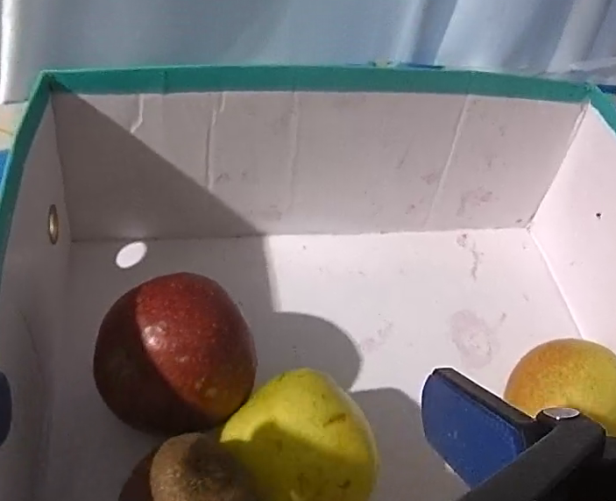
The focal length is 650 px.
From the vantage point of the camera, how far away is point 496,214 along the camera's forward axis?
15.18 inches

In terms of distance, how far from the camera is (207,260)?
1.131 feet

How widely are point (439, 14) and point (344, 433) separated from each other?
383 mm

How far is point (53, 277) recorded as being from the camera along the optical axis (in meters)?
0.289

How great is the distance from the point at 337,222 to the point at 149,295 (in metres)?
0.148

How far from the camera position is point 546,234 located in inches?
15.10

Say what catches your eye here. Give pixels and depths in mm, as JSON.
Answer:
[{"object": "dark red apple", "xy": [174, 351], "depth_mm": 232}, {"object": "teal-rimmed white cardboard box", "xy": [388, 153], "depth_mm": 337}, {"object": "yellow-orange fruit", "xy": [569, 382], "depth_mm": 261}, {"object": "brown kiwi", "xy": [198, 485], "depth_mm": 197}, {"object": "yellow pear", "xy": [304, 448], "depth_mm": 219}]

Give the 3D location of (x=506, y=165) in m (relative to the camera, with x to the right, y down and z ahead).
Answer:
(0.113, -0.046, 0.357)

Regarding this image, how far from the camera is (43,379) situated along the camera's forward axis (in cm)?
25.5

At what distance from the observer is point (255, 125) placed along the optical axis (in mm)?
308

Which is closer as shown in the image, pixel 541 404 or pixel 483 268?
pixel 541 404

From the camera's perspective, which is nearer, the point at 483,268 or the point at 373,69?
the point at 373,69

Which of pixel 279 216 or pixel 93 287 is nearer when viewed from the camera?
pixel 93 287

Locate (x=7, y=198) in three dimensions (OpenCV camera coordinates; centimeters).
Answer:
(-10.6, -1.8, 21.4)

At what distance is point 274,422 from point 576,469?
155 mm

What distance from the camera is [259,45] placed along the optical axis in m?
0.465

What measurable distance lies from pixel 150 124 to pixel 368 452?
17.5 centimetres

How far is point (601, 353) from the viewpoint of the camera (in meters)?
0.269
